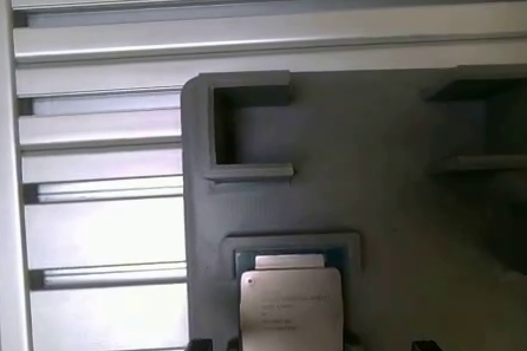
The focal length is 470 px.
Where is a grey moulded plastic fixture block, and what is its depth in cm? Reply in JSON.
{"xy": [492, 128], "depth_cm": 19.6}
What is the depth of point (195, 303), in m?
0.203
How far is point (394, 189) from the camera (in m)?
0.203
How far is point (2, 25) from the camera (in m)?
0.209
